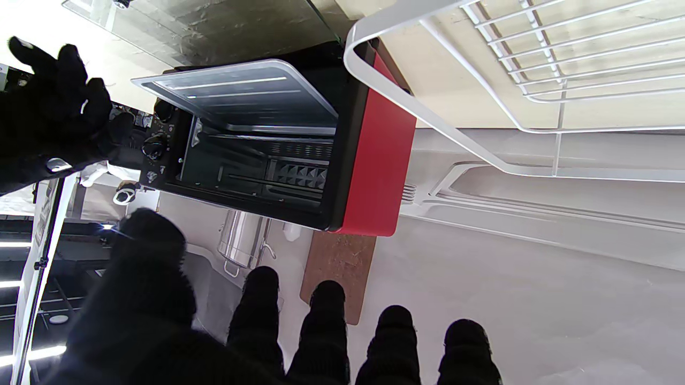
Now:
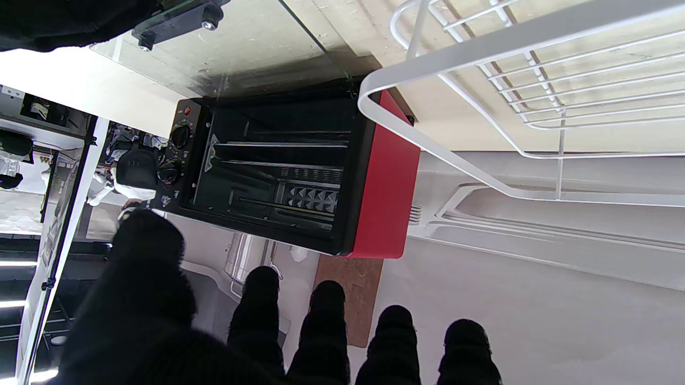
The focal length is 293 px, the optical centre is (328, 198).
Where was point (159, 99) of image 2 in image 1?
[144, 70]
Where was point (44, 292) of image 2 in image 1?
[37, 271]
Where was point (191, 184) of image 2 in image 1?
[177, 159]
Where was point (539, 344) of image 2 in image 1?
[528, 321]
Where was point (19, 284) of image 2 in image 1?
[14, 264]
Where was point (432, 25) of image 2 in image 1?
out of view
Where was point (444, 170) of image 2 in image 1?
[439, 148]
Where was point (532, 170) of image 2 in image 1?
[529, 147]
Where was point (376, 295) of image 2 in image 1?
[368, 273]
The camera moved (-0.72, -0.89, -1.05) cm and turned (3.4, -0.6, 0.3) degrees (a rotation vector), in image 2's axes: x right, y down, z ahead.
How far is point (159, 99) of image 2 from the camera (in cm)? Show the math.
In image 1: (144, 70)
Lens distortion: small
With the camera's turn undone = (144, 70) rotated by (-3.4, 0.6, -0.3) degrees = (152, 92)
Shift in x = 152 - 159 = -7 px, too small to triangulate
Depth by eye ~ 51.4 cm
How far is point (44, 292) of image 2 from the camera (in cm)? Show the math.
In image 1: (37, 271)
Lens distortion: small
With the camera's turn undone = (37, 271) rotated by (-3.4, 0.6, -0.3) degrees = (39, 290)
Shift in x = 39 - 44 = -5 px, too small to triangulate
Depth by eye ~ 91.4 cm
